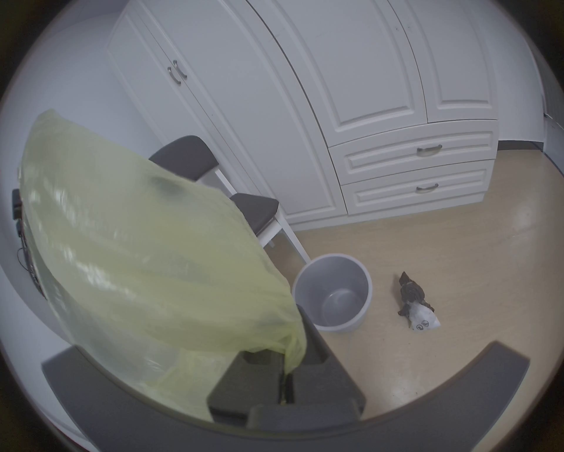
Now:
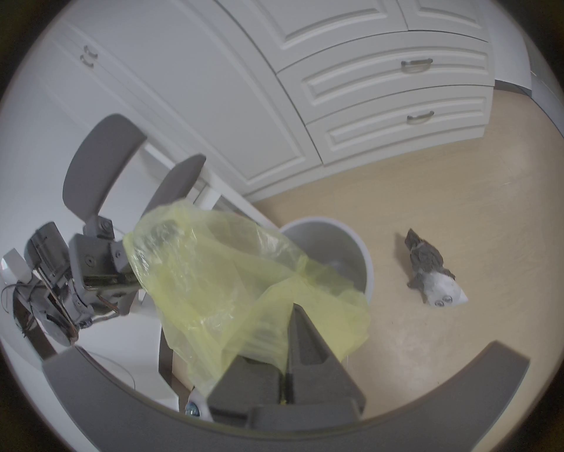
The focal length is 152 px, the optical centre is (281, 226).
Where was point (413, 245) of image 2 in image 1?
[404, 283]
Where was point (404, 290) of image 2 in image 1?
[395, 316]
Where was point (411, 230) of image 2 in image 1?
[404, 273]
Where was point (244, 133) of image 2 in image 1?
[295, 182]
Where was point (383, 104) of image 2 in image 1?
[399, 178]
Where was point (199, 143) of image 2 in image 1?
[259, 182]
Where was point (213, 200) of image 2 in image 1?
[276, 231]
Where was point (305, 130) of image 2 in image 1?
[339, 189]
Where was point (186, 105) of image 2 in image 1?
[257, 151]
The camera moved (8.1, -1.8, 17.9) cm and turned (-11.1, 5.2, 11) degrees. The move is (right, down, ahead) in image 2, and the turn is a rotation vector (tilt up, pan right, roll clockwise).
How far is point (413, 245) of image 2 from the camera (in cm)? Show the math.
Same point in image 1: (404, 283)
Lens distortion: too large to triangulate
Depth ≈ 29.8 cm
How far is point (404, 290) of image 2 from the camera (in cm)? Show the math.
Same point in image 1: (395, 316)
Lens distortion: too large to triangulate
Depth ≈ 32.0 cm
